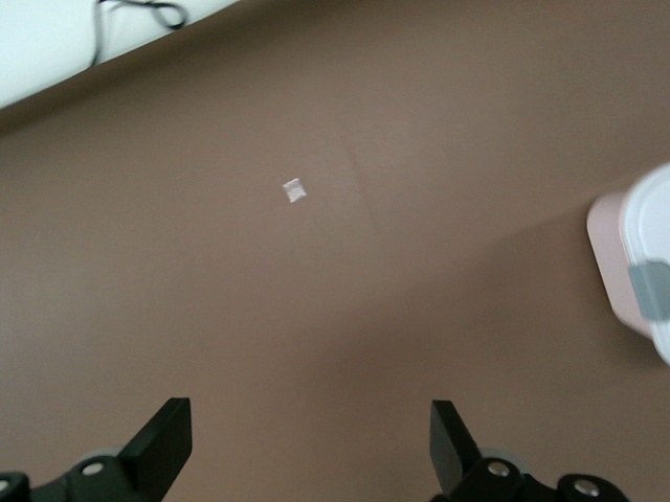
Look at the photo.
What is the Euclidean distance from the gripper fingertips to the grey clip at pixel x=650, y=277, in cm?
42.7
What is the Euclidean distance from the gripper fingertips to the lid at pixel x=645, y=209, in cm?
43.2
